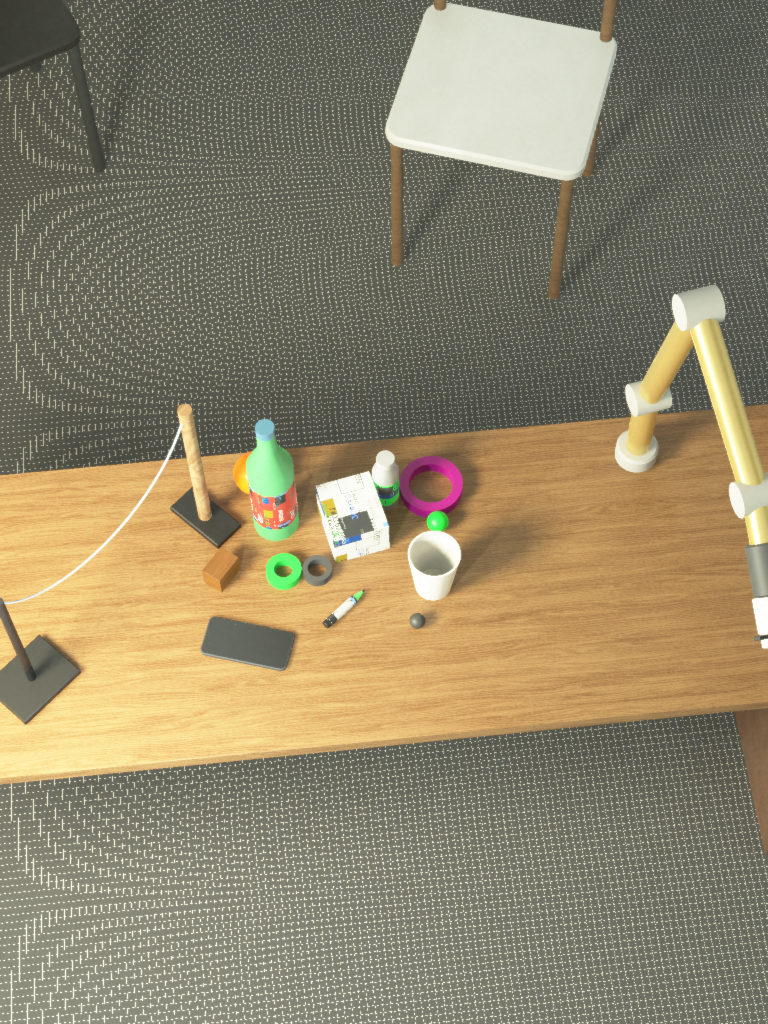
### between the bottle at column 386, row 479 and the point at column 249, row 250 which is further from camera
point at column 249, row 250

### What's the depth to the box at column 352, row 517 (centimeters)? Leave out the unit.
295

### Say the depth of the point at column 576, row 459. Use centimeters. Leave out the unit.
309

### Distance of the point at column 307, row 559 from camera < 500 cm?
Yes

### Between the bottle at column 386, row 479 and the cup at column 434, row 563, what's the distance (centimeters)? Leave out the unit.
16

